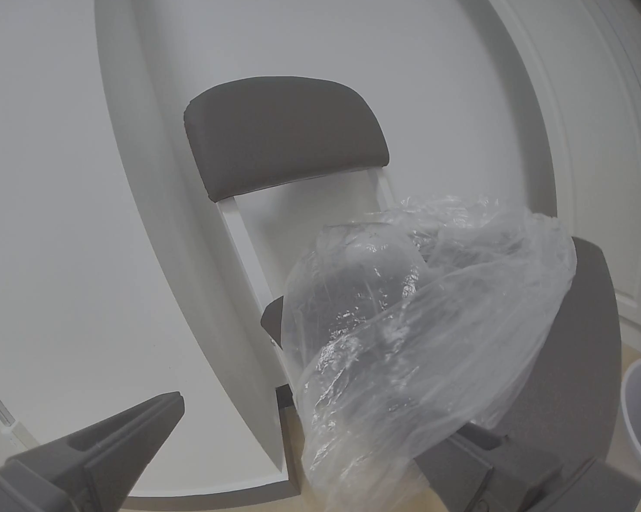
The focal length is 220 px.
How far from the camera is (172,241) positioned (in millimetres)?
272

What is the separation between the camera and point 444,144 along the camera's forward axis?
2.099 feet

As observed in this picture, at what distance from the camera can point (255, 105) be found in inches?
12.45

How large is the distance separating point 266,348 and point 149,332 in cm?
38.7

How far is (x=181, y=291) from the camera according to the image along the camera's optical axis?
246 mm

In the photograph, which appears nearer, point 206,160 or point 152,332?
point 152,332

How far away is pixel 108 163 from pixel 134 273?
0.434 feet

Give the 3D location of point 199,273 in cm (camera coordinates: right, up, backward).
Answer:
(-20.4, -2.7, -34.4)

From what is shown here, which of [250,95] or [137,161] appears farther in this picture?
[250,95]

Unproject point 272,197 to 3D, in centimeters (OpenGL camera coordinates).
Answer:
(-10.9, 13.9, -51.4)

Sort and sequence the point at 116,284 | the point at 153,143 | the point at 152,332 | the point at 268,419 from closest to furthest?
the point at 116,284, the point at 152,332, the point at 153,143, the point at 268,419

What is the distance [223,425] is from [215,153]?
0.408m

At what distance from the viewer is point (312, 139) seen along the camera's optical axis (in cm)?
36.2

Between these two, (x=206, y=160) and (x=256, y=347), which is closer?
(x=206, y=160)

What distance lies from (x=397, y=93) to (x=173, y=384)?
2.753 feet

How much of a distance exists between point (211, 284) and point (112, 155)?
28.1 cm

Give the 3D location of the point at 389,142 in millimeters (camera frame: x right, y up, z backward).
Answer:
(193, 310, -584)

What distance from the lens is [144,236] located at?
20.2 cm

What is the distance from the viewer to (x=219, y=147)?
28.5 cm

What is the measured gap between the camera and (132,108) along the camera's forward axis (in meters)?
0.238

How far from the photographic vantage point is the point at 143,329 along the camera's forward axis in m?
0.212

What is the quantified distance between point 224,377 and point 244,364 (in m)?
0.142

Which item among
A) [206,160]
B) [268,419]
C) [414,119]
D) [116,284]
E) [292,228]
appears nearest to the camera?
[116,284]
